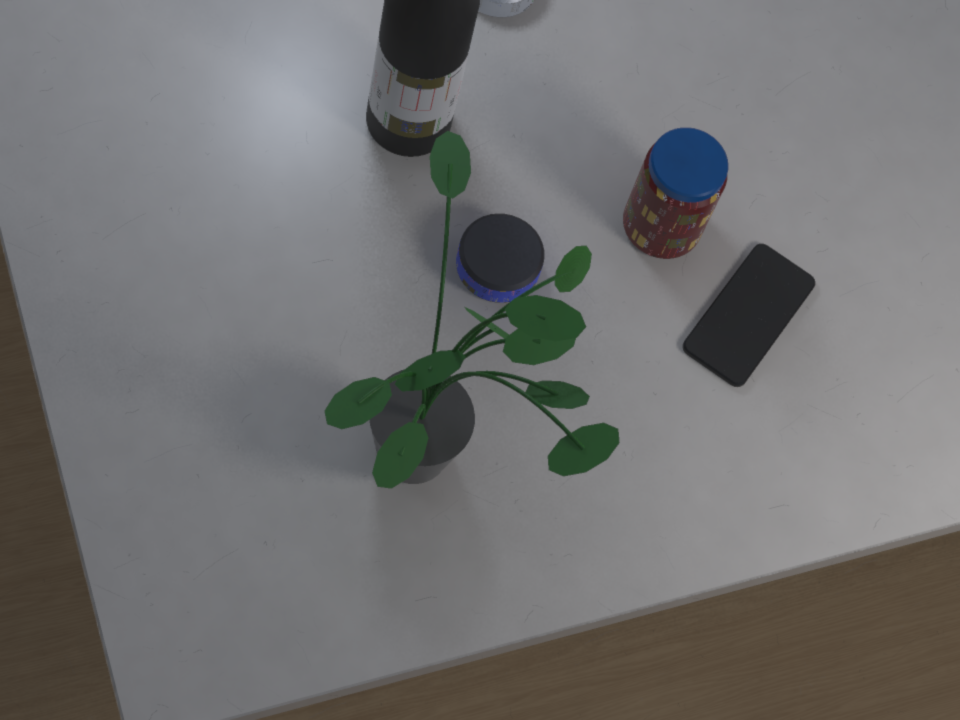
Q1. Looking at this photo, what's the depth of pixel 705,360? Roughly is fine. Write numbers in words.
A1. Two hundred twenty centimetres.

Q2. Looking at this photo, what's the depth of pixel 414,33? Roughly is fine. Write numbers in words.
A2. Two hundred five centimetres.

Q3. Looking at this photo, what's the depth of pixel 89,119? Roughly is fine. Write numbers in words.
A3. Two hundred twenty-three centimetres.

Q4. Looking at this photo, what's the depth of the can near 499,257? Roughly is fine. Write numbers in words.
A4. Two hundred nineteen centimetres.

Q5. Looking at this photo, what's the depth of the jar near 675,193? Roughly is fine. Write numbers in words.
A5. Two hundred thirteen centimetres.

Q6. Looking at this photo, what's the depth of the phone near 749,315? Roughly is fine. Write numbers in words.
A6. Two hundred twenty-three centimetres.

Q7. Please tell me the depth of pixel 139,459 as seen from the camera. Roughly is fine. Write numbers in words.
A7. Two hundred ten centimetres.

